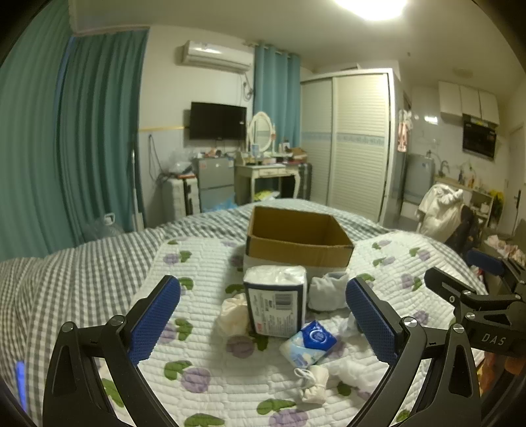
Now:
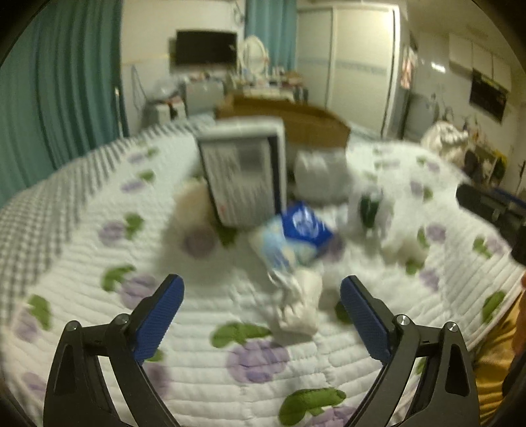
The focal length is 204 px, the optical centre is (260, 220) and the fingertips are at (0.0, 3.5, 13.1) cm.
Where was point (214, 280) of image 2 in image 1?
[254, 373]
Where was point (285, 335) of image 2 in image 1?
[305, 405]
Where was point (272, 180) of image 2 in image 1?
[297, 312]
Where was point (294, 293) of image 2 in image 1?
[310, 381]
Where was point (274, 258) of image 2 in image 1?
[298, 361]
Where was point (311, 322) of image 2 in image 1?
[321, 396]
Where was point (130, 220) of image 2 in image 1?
[180, 324]
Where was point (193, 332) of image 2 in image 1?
[243, 406]
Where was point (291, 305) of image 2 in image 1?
[309, 388]
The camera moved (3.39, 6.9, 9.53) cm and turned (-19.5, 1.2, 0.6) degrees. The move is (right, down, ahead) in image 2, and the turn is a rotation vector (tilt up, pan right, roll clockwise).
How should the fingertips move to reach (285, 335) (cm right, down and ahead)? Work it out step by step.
Same point in image 1: (305, 405)
Lens distortion: too large to triangulate
Depth ≈ 14.9 cm
Right of the camera ≈ 2.1 cm
Down from the camera ≈ 9.6 cm
Offset = (right, down, depth) − fingertips = (2.1, 9.6, 14.9) − (0.0, 3.5, 13.1) = (2.1, 6.1, 1.8) cm
Is that point where the fingertips would close? no
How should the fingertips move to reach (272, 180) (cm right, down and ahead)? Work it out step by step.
Same point in image 1: (297, 312)
Lens distortion: too large to triangulate
Depth ≈ 18.3 cm
Right of the camera = (x − centre x) × depth / focal length = (272 − 260) × 18.3 / 204 = 1.1 cm
Down from the camera = (y − centre y) × depth / focal length = (180 − 220) × 18.3 / 204 = -3.6 cm
Offset = (right, down, depth) − fingertips = (1.1, -3.6, 18.3) − (0.0, 3.5, 13.1) = (1.1, -7.1, 5.2) cm
Is that point where the fingertips would close? no
